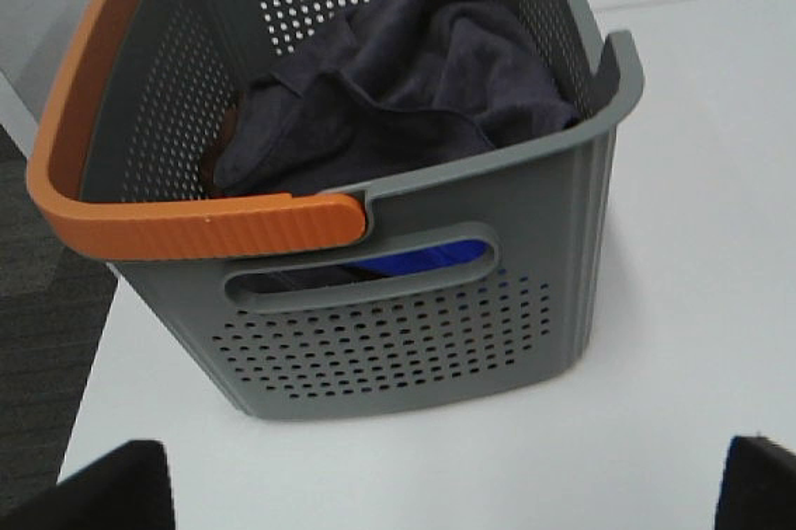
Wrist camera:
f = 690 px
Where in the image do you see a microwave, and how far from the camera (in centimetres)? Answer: microwave not visible
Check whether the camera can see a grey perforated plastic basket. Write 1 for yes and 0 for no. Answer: 1
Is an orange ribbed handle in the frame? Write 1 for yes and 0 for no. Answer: 1
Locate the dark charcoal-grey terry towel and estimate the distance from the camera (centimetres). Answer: [409, 84], 50.0 centimeters
